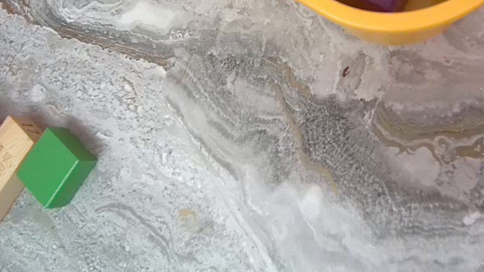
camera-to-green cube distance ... 22.1 cm.
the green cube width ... 3.3 cm.
